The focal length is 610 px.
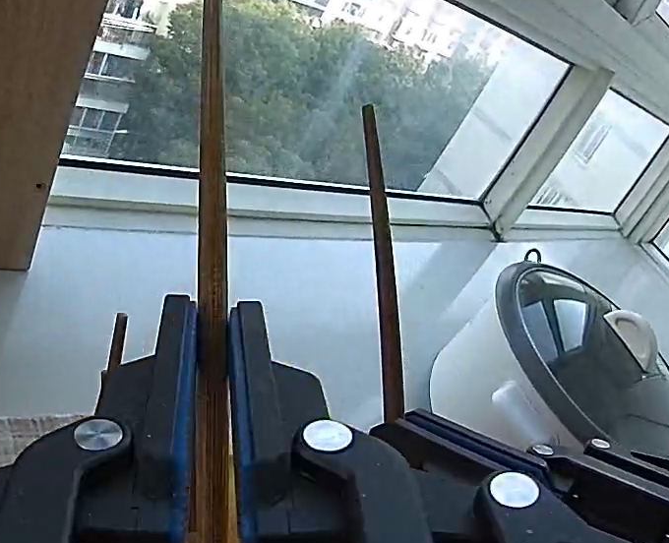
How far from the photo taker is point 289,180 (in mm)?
731

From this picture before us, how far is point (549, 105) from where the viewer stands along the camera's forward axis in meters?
0.923

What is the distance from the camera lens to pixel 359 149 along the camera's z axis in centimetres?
75.8

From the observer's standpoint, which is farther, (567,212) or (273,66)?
(567,212)

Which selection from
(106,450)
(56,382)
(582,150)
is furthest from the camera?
(582,150)

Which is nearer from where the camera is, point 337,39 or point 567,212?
point 337,39

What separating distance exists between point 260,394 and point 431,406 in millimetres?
528

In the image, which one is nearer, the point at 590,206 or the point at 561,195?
the point at 561,195

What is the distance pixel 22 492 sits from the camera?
0.219ft

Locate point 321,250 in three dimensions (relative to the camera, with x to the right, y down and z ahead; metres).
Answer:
(-0.016, -0.025, 0.716)

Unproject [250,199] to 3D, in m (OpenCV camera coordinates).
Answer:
(-0.094, -0.081, 0.673)

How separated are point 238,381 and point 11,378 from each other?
0.350 m

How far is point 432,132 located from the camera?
816 mm

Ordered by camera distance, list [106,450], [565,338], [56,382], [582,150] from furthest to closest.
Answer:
1. [582,150]
2. [565,338]
3. [56,382]
4. [106,450]

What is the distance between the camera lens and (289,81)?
61.9 centimetres

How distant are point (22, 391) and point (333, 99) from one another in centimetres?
46.2

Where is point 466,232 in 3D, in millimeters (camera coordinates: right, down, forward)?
(216, -57, 972)

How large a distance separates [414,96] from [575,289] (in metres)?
0.318

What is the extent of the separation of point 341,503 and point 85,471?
0.114 feet

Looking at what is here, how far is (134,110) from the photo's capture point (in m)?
0.541

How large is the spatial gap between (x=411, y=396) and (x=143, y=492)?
1.782 feet

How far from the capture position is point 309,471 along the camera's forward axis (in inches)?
3.28

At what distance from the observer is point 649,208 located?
1.476 metres
